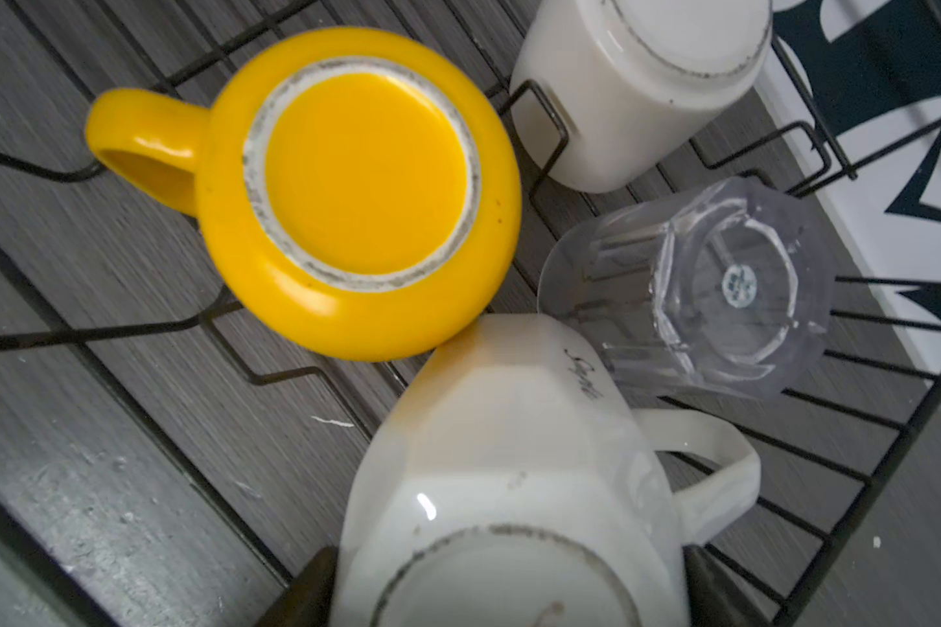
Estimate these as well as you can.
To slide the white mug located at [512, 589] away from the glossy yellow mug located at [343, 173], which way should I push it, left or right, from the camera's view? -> right
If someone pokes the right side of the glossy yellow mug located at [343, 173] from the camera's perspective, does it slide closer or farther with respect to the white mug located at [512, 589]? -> farther
